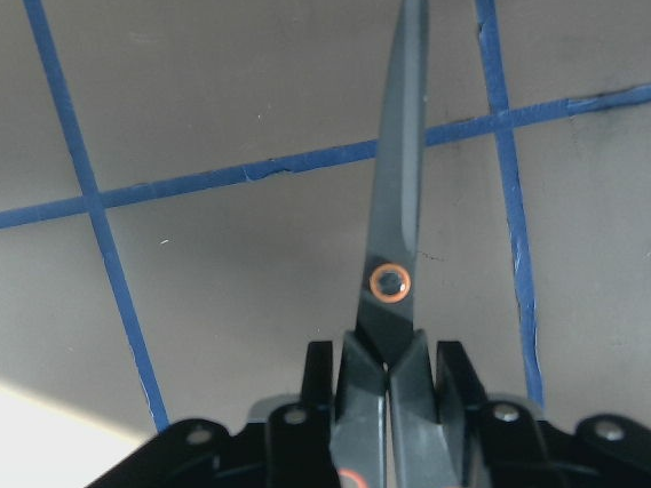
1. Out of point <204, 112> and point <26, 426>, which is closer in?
point <204, 112>
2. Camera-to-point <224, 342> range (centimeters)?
33.3 centimetres
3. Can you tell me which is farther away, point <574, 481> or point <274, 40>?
point <274, 40>
